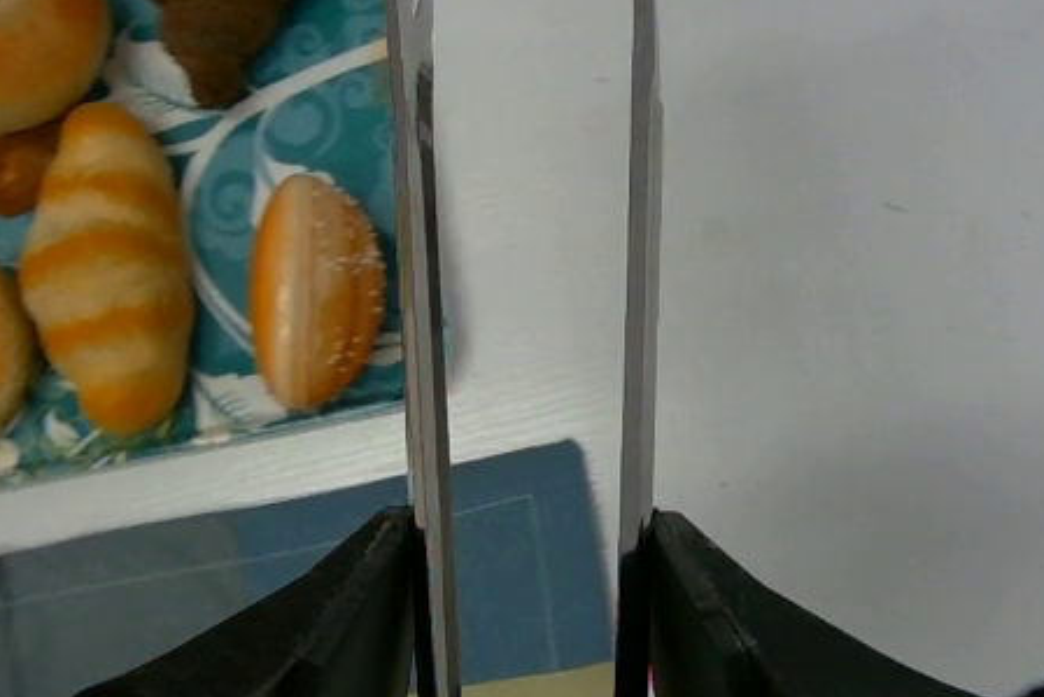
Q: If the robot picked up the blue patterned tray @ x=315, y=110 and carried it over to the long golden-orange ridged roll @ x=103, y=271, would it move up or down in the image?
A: Down.
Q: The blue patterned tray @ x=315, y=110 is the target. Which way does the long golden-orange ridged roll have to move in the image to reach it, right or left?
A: Right.
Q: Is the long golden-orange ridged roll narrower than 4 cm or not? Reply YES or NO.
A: NO.
